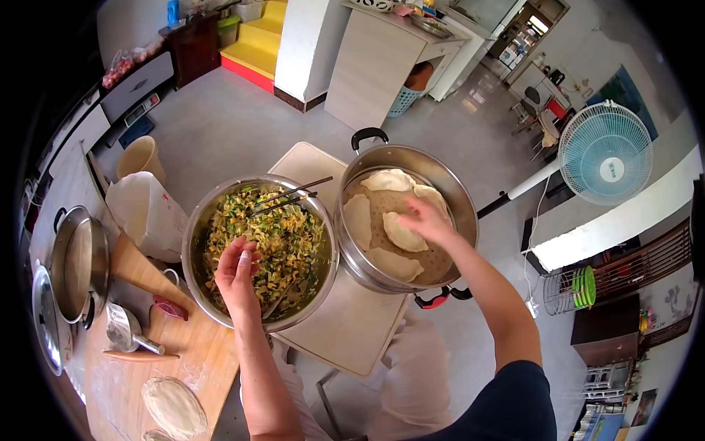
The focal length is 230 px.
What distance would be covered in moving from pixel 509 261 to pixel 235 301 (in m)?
1.637

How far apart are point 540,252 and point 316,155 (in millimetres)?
1674

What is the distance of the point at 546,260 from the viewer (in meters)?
1.318

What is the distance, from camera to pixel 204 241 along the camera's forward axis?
0.411 m

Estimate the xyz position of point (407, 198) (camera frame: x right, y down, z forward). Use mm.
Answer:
(94, -70, 491)

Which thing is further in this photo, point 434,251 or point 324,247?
point 434,251

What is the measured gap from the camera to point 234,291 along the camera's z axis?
0.290 meters

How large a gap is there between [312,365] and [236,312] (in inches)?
25.31

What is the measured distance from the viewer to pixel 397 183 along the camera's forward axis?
542 mm

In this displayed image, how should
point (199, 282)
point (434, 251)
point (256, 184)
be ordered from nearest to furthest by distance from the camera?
point (199, 282)
point (256, 184)
point (434, 251)

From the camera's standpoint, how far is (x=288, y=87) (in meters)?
1.117

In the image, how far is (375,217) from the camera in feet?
1.745

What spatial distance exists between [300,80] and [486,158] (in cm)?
160.7

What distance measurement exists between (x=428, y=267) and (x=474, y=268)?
161 millimetres

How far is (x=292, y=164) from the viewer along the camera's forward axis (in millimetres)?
607

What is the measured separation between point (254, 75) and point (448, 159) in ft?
5.115

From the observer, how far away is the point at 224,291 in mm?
290

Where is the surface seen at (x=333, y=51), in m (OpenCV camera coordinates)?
(-0.167, -0.942, 0.909)

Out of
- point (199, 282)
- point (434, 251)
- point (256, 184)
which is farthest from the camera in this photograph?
point (434, 251)

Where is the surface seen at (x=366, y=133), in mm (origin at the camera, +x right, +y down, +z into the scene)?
(2, -218, 478)

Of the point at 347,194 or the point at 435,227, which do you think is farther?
the point at 347,194

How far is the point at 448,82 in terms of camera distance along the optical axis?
1544 mm
